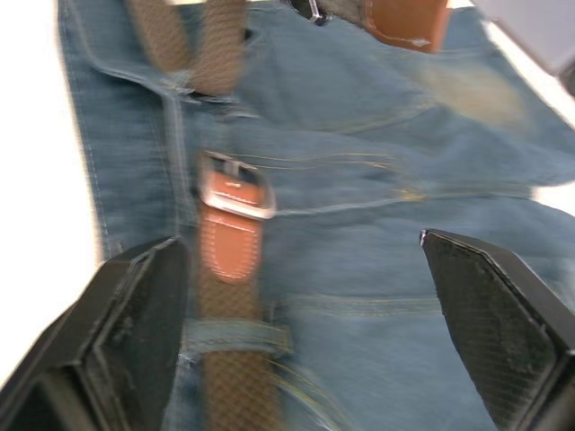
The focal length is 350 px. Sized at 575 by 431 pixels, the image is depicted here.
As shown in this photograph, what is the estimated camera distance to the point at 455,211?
258 mm

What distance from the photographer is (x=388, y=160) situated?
10.15 inches

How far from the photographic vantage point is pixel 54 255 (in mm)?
172

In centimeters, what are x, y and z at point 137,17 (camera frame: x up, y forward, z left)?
(12.4, 22.1, 9.5)

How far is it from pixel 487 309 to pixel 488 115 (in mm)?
342

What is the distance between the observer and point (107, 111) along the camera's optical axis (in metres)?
0.208

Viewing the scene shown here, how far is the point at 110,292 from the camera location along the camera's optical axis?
65 mm

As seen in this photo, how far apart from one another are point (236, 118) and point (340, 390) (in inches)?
6.76

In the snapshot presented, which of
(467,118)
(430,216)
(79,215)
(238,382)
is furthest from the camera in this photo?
(467,118)

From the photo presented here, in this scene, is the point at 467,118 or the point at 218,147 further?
the point at 467,118

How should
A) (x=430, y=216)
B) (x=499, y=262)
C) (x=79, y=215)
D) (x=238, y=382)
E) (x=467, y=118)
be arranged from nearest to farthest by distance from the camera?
1. (x=499, y=262)
2. (x=238, y=382)
3. (x=79, y=215)
4. (x=430, y=216)
5. (x=467, y=118)

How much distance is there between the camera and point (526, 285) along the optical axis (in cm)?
6.6

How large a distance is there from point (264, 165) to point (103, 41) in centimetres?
13.0

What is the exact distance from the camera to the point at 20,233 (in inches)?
6.82

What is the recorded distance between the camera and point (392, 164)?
0.256 meters

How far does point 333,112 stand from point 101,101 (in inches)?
6.50

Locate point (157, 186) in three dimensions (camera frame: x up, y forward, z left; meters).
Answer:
(0.015, 0.196, 0.072)

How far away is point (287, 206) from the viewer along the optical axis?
8.30 inches

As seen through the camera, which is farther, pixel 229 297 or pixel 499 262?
pixel 229 297

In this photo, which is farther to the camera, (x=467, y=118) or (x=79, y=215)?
(x=467, y=118)

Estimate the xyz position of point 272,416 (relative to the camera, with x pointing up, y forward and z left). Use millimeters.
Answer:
(-81, 139, 6)
